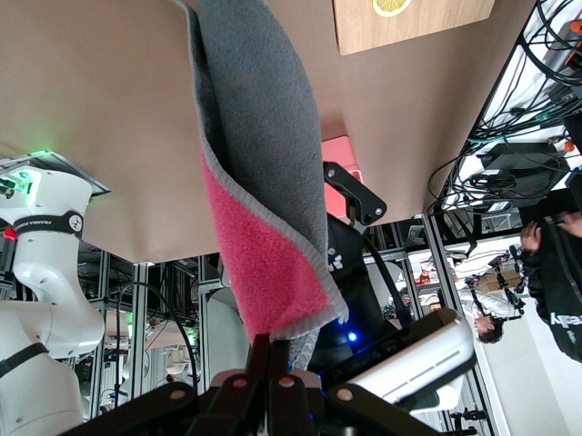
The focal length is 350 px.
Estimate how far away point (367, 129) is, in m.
0.79
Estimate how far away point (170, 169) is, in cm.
83.1
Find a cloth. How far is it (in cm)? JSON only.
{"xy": [255, 104], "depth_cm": 17.7}
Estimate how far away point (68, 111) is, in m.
0.62
